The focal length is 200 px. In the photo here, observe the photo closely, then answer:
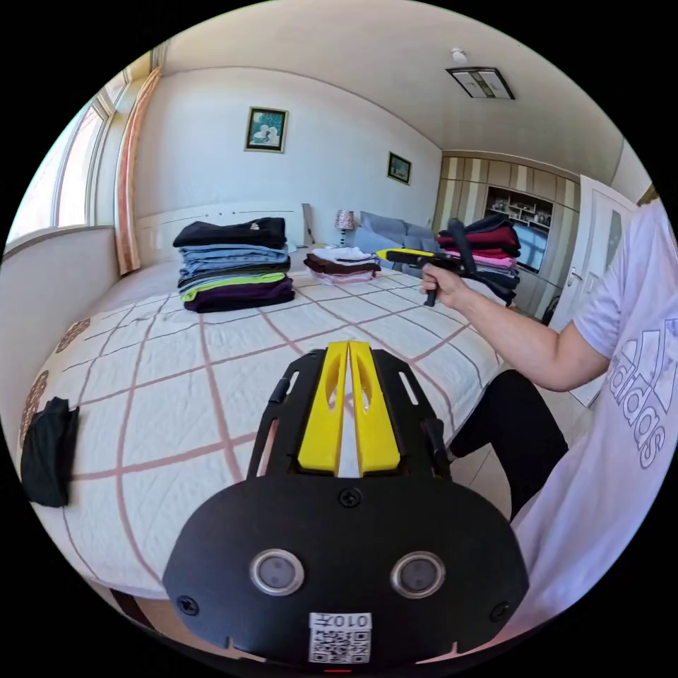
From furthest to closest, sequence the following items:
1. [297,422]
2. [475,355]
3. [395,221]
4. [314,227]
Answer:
[395,221] > [314,227] > [475,355] > [297,422]

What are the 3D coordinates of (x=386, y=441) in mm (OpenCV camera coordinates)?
(17, 36, 68)

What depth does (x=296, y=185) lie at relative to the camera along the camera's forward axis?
1.93m

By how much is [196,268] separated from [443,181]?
4.85 m

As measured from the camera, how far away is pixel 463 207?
295.5cm

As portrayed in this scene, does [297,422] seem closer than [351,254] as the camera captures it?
Yes

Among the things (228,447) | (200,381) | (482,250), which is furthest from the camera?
(482,250)

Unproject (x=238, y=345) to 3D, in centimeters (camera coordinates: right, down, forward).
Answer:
(-25.3, -0.1, 44.2)

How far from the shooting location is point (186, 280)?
1.713 ft

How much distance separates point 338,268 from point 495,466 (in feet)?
4.18

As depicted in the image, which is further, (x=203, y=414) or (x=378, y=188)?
(x=378, y=188)

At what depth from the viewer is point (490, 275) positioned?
63.5 cm

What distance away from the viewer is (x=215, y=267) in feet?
1.81

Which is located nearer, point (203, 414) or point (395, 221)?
point (203, 414)

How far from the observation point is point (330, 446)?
0.219ft

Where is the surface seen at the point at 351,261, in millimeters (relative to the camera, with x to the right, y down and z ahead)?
(45, -418, 936)

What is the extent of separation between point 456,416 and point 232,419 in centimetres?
44.1

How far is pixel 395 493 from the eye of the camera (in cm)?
4.7

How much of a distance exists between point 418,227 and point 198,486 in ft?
13.68

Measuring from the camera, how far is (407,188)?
277.4 centimetres

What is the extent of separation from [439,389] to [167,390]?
21.95 inches

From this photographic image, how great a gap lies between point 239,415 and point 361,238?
8.814 feet

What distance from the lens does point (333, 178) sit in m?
2.11
